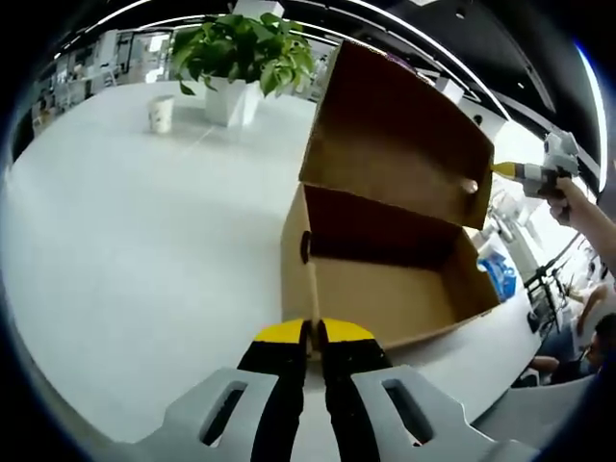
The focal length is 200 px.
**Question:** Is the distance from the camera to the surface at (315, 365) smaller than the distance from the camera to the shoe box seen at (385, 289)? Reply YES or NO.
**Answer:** YES.

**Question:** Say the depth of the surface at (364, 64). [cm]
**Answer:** In camera coordinates, the surface at (364, 64) has a depth of 14.9 centimeters.

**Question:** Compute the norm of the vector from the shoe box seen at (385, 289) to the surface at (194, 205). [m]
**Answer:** Measured point to point, the shoe box seen at (385, 289) and the surface at (194, 205) are 0.276 meters apart.

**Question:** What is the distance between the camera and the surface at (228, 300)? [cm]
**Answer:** The distance between the lens and the surface at (228, 300) is 18.4 centimeters.

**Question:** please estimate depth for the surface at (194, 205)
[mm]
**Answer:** The z-distance from the camera to the surface at (194, 205) is 245 millimeters.

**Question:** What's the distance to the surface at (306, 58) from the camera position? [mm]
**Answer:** In this image, the depth of the surface at (306, 58) is roughly 391 millimeters.

